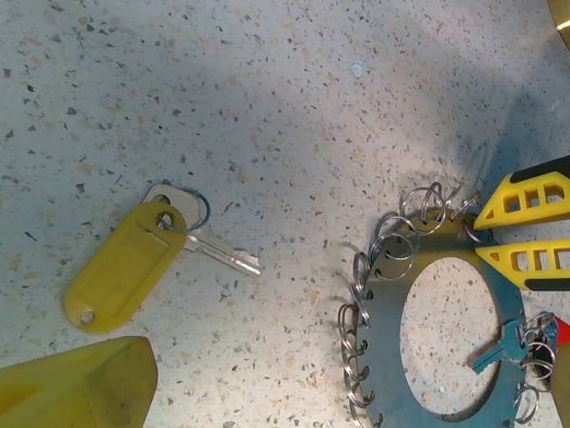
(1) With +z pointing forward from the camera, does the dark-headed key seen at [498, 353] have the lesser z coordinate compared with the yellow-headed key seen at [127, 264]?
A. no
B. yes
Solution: A.
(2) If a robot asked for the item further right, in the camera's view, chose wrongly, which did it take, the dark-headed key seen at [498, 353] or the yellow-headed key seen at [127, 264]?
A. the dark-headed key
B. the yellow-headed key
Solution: B.
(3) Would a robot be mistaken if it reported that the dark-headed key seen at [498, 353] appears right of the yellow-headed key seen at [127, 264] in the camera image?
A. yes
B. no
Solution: B.
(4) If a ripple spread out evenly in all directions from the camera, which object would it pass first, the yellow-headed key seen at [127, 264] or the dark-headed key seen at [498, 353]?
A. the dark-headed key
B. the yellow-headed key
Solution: B.
